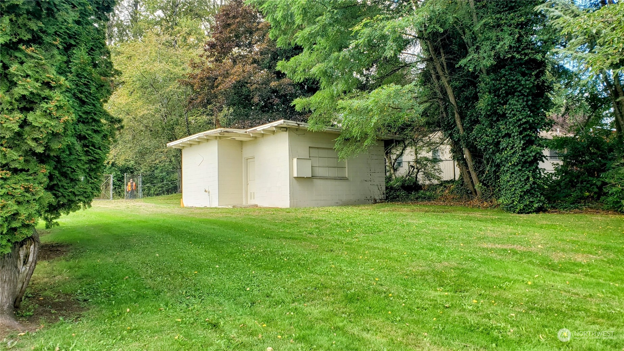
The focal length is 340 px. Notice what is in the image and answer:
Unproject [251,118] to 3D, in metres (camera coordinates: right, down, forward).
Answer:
(-3.28, -3.09, 18.53)

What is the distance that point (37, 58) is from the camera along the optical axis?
3.49 meters

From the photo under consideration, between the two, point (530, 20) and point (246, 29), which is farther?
point (246, 29)

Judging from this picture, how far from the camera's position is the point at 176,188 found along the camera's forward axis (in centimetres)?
2516

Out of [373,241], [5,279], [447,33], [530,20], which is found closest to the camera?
[5,279]

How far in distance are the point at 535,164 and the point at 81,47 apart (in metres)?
11.0

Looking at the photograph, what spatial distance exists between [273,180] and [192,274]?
30.4 ft

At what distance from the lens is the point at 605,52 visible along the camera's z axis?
225 inches

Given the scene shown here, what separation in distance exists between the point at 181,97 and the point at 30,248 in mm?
19110

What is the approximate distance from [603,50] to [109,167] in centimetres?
2731

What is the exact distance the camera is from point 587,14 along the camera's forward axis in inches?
256

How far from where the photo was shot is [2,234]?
2.97 m

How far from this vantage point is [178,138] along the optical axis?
21609 millimetres

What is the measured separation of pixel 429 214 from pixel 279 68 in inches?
345

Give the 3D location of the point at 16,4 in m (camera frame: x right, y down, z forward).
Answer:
(-2.91, -1.69, 3.39)

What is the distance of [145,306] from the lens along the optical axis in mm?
3453

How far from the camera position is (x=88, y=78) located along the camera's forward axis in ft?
14.6

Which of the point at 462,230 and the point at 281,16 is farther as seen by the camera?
the point at 281,16

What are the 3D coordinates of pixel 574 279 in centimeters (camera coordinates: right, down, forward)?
(297, 118, 388)

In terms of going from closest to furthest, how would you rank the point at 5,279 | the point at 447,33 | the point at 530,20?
1. the point at 5,279
2. the point at 530,20
3. the point at 447,33

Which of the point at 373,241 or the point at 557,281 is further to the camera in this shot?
the point at 373,241

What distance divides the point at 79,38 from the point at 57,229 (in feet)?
17.6

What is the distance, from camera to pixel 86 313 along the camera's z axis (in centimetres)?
333
